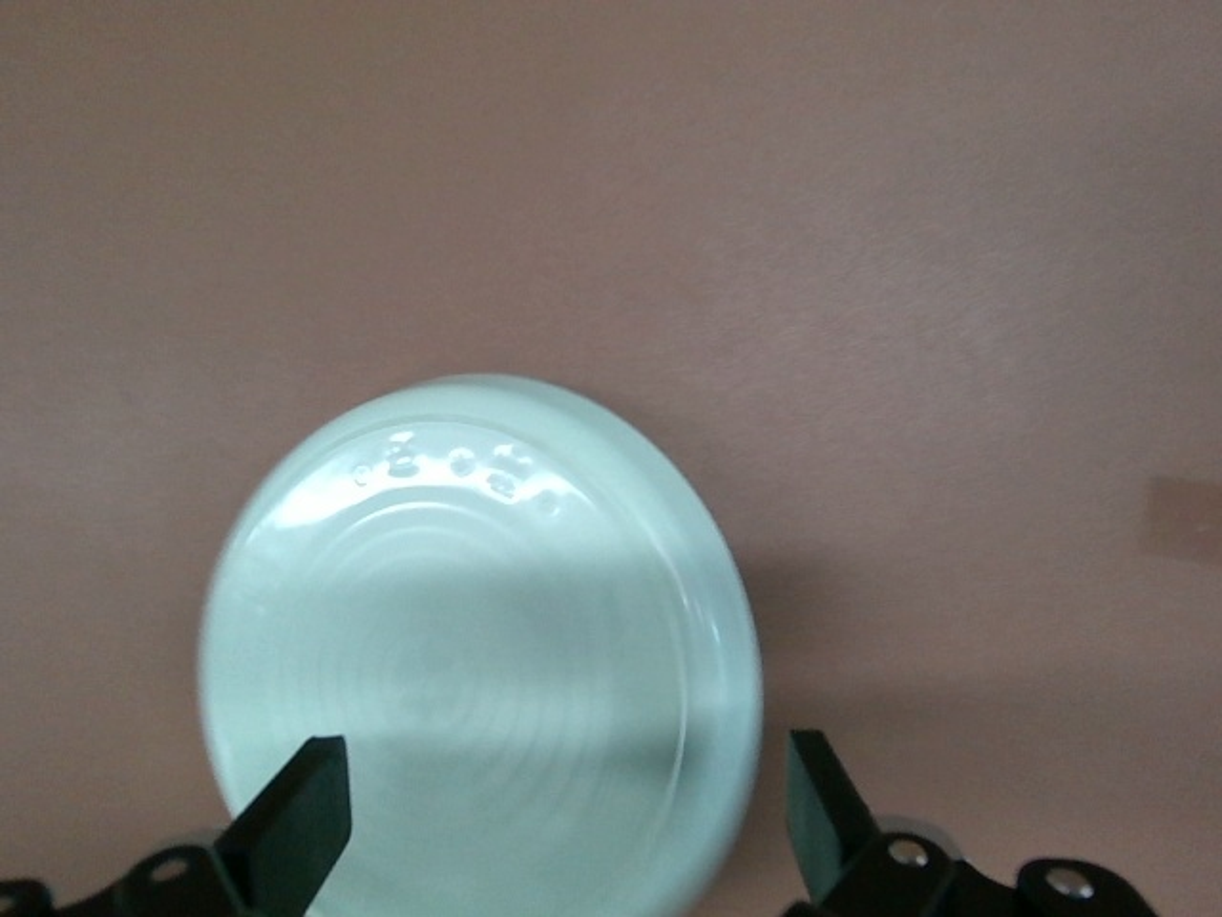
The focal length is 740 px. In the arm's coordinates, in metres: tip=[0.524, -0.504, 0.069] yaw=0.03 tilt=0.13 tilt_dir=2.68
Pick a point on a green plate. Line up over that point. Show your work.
Green plate: at (480, 629)
Spot straight below the gripper: (602, 676)
Error right in the picture ≈ -0.036 m
Error up in the picture ≈ 0.013 m
Picture right, in the arm's axes = (cos(yaw), sin(yaw)) = (cos(0.03), sin(0.03)) = (1.000, 0.030)
Picture up, in the arm's axes = (-sin(yaw), cos(yaw)) = (-0.030, 1.000)
Move = error right × picture right + error up × picture up = -0.036 × (1.000, 0.030) + 0.013 × (-0.030, 1.000) = (-0.036, 0.012) m
Goal = tip + move = (0.524, -0.504) + (-0.036, 0.012) = (0.488, -0.492) m
Distance to move = √((-0.036)² + 0.012²) = 0.038 m
Lined up to begin with (within 0.02 m)? 0.038 ≥ 0.02, so no
